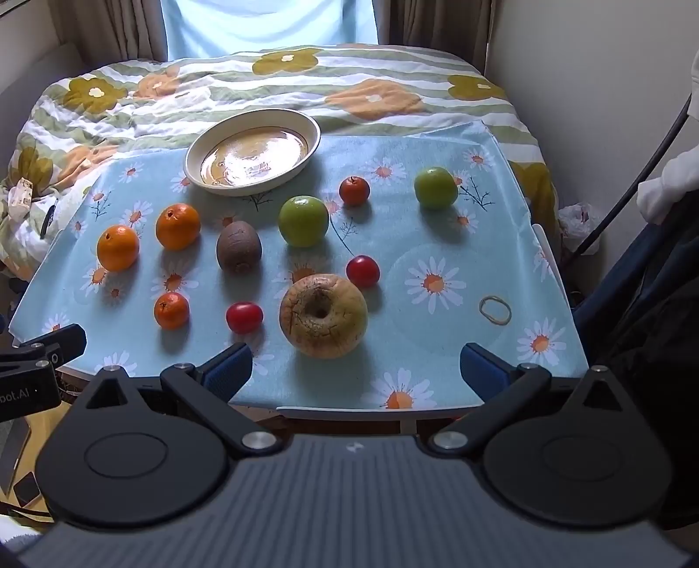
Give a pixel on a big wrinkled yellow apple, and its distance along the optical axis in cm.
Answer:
(323, 316), 25.7 cm

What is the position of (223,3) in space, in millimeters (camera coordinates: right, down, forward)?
(-656, -1340, 1125)

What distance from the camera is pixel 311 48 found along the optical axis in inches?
43.59

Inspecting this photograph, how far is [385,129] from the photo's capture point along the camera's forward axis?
2.591 feet

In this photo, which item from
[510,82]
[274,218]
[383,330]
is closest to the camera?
[383,330]

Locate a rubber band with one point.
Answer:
(495, 309)

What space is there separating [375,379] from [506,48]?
141.8cm

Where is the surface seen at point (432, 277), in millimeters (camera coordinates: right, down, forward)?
(83, 8, 335)

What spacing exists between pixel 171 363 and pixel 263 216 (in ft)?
0.66

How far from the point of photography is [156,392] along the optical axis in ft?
0.25

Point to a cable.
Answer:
(634, 187)

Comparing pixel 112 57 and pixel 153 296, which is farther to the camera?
pixel 112 57

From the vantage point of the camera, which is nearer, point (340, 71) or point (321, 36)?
point (340, 71)

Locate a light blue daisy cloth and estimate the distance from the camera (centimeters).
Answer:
(437, 350), 29.0 centimeters

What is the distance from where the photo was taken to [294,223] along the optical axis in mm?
326

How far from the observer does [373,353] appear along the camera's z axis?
0.29 metres

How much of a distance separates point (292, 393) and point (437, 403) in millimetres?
126

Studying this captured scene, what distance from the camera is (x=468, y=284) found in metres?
0.33

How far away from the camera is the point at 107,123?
2.897 feet

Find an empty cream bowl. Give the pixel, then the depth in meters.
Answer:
(306,127), 0.452 meters

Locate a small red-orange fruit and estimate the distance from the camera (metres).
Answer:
[354, 190], 0.374 metres

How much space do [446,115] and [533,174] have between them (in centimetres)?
31.0

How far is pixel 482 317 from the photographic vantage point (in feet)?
1.01
